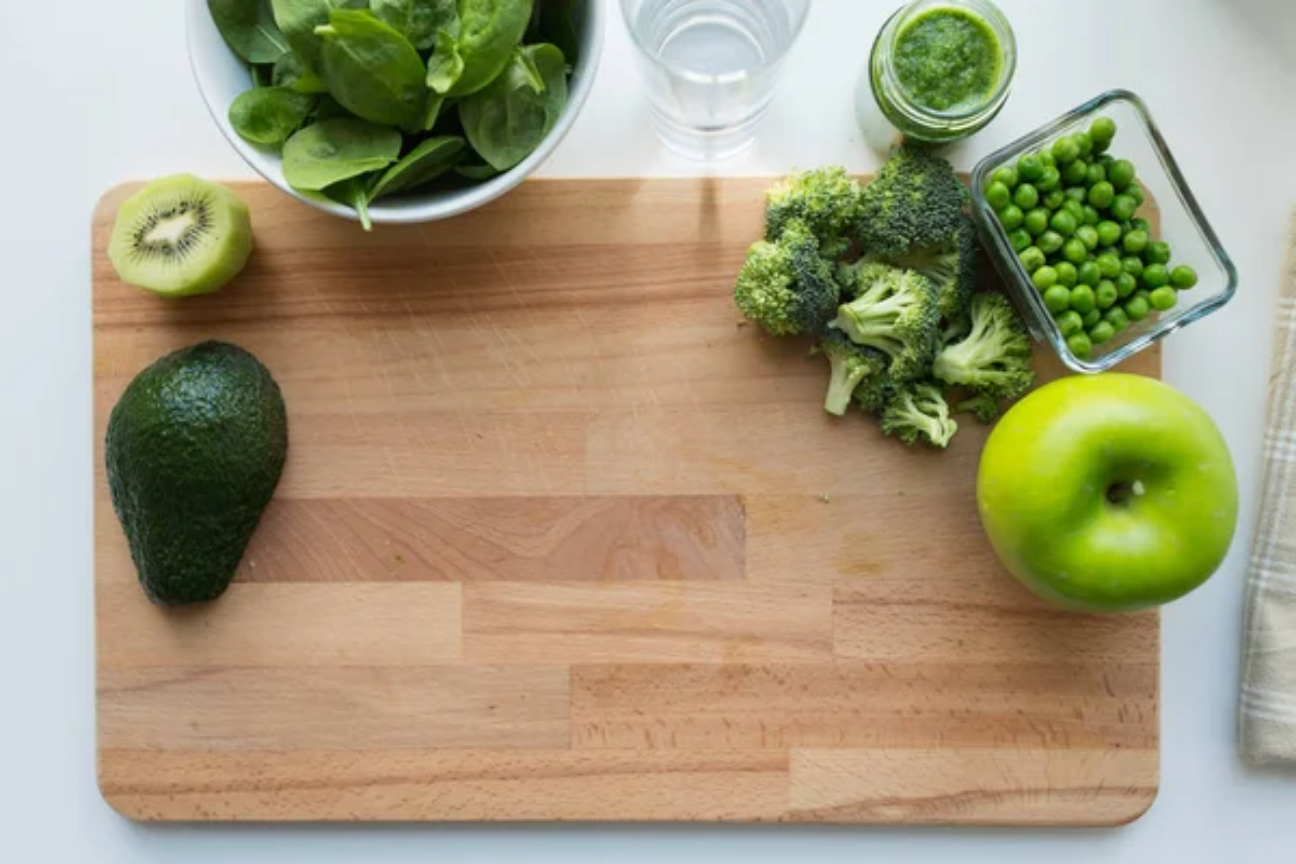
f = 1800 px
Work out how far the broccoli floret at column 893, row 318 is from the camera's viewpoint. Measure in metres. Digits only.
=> 0.638
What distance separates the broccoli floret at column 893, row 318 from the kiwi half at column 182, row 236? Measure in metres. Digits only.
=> 0.256
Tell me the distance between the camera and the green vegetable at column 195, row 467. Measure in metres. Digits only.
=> 0.636
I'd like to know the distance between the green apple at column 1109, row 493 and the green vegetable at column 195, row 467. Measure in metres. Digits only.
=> 0.323
